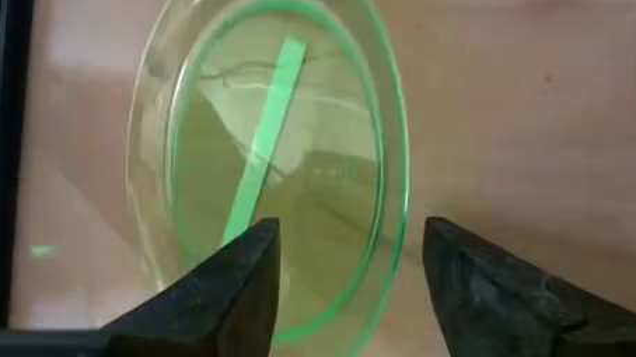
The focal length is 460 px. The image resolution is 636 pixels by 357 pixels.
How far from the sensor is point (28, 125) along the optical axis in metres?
0.378

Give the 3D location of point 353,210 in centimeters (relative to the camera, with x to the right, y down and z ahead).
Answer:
(1.0, 0.9, 12.3)

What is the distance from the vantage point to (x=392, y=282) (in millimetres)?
115

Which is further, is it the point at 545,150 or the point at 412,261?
the point at 412,261

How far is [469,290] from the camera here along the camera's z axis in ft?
0.273

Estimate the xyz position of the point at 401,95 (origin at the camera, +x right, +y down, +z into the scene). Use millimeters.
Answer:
(21, -20, 112)

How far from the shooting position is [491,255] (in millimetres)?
82

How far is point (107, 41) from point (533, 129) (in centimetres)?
23.7

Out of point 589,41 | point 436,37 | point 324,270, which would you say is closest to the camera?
point 589,41

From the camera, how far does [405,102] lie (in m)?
0.111

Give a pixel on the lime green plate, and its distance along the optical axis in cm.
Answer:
(271,149), 14.8 cm

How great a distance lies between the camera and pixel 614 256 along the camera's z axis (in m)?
0.081

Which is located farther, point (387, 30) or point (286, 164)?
point (286, 164)

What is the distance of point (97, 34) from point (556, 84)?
0.256m

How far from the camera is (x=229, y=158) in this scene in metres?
0.166

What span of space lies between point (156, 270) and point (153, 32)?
0.364ft

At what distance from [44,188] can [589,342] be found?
374mm

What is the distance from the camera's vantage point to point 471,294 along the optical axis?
0.083 metres
